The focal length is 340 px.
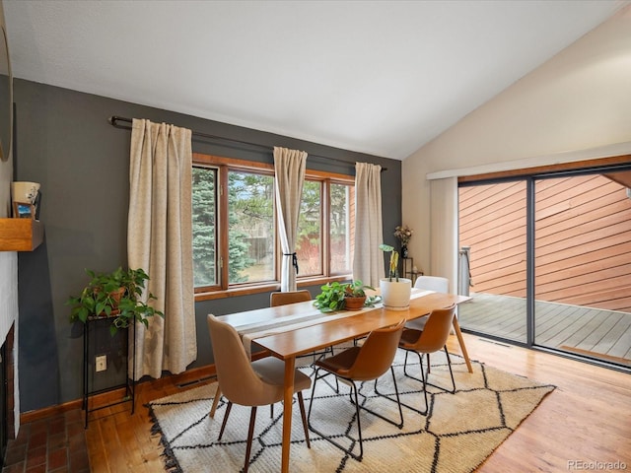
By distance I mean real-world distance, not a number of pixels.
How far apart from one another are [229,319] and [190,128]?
175 cm

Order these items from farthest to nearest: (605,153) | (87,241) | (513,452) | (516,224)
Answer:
(516,224) → (605,153) → (87,241) → (513,452)

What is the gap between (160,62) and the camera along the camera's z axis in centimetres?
247

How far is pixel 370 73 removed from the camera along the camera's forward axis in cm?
315

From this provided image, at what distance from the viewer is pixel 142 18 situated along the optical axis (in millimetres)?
2137

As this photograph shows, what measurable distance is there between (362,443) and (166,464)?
3.76ft

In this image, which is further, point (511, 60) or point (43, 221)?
point (511, 60)

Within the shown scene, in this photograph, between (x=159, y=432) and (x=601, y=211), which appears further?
(x=601, y=211)

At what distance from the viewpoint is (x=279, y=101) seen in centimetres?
318

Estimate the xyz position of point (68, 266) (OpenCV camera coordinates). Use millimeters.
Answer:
(-1782, 217, 2463)

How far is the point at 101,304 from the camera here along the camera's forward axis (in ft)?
7.30

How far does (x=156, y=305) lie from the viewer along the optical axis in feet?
8.93

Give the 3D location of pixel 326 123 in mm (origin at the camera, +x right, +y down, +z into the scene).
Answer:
(123, -1230, 3719)

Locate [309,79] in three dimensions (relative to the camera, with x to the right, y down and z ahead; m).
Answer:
(-0.06, -1.39, 3.02)

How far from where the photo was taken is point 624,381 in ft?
9.83

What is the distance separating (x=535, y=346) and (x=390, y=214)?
7.67 feet

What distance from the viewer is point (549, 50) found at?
11.5 feet

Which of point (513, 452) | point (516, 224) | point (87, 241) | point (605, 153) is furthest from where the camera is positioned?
point (516, 224)

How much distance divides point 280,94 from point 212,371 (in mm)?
2634

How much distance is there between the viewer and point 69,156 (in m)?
2.46

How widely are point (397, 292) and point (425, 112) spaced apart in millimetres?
2438

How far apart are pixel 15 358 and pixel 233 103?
8.00ft

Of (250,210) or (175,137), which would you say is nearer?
(175,137)
